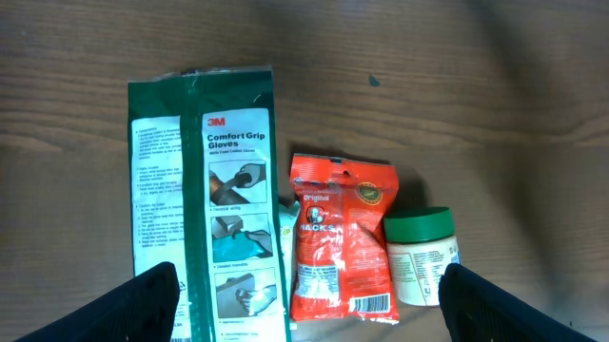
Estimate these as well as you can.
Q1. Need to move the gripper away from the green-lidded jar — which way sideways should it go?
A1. Left.

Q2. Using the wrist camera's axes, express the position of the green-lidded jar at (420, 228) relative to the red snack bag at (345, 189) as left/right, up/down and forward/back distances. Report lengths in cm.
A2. 7 cm right, 3 cm down and 2 cm back.

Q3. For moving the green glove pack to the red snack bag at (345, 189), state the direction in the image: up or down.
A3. Down.

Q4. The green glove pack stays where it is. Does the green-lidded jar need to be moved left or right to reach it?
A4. Left.

